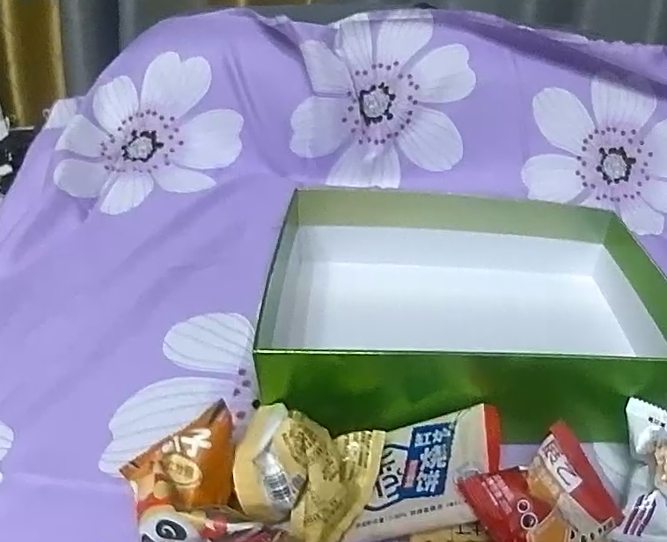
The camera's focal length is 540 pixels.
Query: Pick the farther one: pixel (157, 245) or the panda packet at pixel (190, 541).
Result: pixel (157, 245)
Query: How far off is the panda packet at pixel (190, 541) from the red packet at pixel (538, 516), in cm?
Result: 15.5
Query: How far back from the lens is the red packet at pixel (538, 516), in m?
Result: 0.208
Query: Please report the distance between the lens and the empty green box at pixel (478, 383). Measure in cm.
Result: 27.1
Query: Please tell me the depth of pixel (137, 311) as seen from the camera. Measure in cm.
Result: 41.2
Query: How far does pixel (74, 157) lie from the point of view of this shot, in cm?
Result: 58.0
